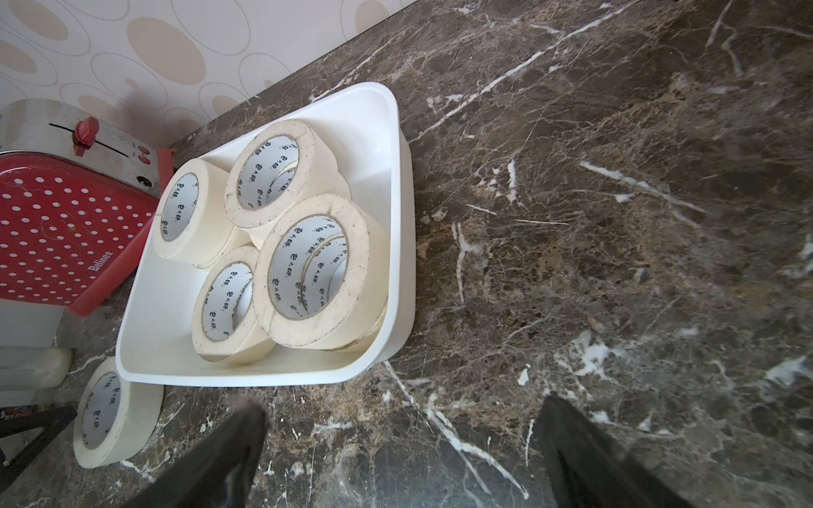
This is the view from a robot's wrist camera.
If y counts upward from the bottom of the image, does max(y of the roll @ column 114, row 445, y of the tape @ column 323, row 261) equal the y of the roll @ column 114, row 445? No.
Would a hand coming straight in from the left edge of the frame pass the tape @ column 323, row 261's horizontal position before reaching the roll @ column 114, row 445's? No.
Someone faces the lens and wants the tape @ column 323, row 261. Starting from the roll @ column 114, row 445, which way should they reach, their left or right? Left.
